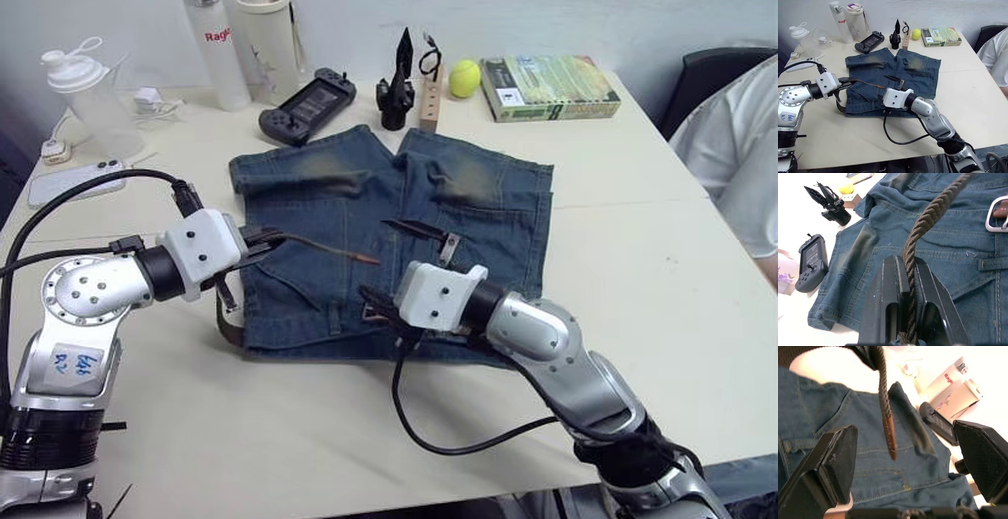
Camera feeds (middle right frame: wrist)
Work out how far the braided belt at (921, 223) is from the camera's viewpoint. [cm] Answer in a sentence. The distance between the lens and the braided belt at (921, 223) is 8.1 centimetres.
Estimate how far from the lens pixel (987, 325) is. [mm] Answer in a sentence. Along the camera's viewing axis, pixel (987, 325) is 140 millimetres out.
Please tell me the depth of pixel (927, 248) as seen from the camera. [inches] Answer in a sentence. Pixel (927, 248) has a depth from the camera of 9.3 inches.
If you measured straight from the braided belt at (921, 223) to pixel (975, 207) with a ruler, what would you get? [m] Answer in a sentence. Measured point to point, the braided belt at (921, 223) and pixel (975, 207) are 0.195 metres apart.
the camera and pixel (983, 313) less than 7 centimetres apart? No.
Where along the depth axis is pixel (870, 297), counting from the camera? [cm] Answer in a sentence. The camera is separated from pixel (870, 297) by 6.1 centimetres.
